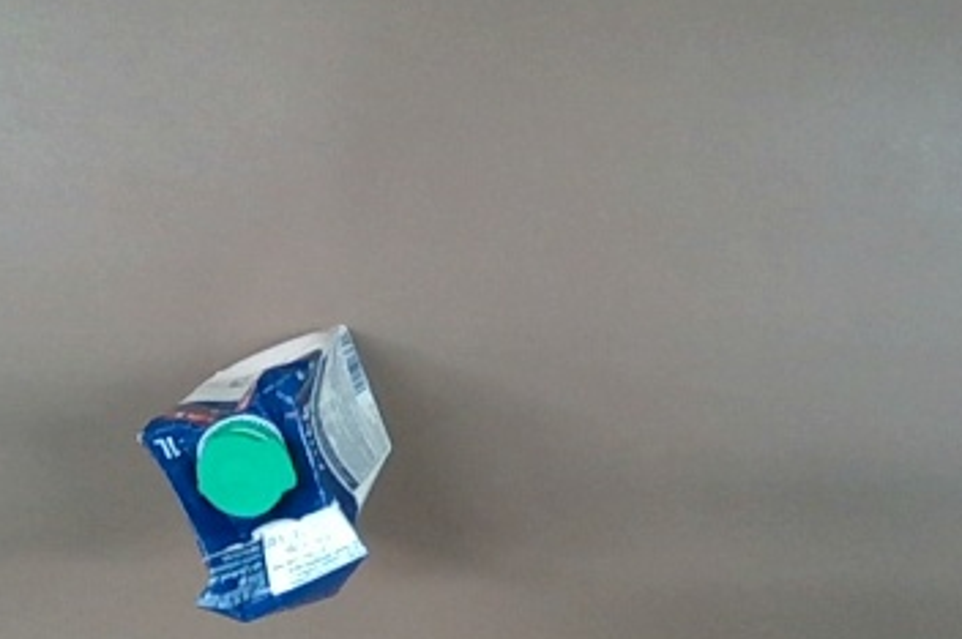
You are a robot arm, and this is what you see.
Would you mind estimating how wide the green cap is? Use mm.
33
